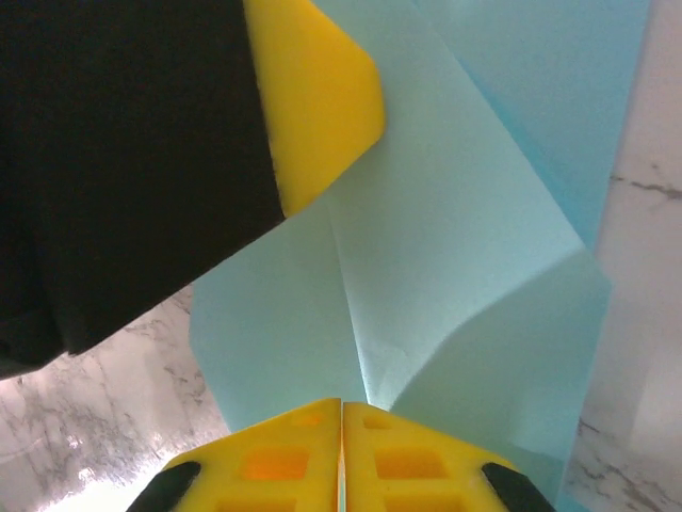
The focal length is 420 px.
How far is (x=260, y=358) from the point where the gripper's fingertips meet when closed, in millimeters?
38

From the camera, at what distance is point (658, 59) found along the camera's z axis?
64 millimetres

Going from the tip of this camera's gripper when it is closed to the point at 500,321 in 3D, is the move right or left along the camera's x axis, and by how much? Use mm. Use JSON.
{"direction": "right", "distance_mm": 31}

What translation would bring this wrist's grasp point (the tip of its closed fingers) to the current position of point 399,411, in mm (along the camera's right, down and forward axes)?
(13, -1, 5)

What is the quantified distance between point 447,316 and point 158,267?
0.190 ft

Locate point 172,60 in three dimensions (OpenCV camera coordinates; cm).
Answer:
(-2.1, -2.5, 5.1)

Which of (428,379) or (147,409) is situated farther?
(147,409)

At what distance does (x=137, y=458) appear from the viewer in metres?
0.17

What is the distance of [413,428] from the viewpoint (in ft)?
0.25

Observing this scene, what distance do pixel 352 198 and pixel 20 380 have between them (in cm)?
24.4

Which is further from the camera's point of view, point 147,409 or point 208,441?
point 147,409

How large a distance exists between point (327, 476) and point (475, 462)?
23 millimetres

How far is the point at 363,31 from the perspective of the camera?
0.299ft

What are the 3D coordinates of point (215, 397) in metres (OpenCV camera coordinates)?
(-0.040, 0.045, 0.135)

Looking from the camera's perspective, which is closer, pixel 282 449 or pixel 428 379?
pixel 282 449

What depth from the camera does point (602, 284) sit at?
7.1 cm

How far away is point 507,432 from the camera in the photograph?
0.275 feet

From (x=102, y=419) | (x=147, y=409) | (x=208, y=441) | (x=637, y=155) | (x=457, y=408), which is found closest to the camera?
(x=637, y=155)

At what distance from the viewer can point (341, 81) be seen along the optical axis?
7.0 cm

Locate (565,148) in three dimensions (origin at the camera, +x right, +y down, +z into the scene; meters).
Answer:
(0.039, -0.019, 0.072)

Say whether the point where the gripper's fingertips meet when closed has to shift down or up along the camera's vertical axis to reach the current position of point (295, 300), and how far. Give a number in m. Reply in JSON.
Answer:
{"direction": "up", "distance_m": 0.025}

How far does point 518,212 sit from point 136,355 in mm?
146

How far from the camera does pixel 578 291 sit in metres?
0.07

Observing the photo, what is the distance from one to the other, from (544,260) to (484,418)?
1.38 inches

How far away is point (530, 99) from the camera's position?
0.243ft

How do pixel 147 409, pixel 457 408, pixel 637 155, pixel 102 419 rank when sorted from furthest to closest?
pixel 102 419 > pixel 147 409 > pixel 457 408 > pixel 637 155
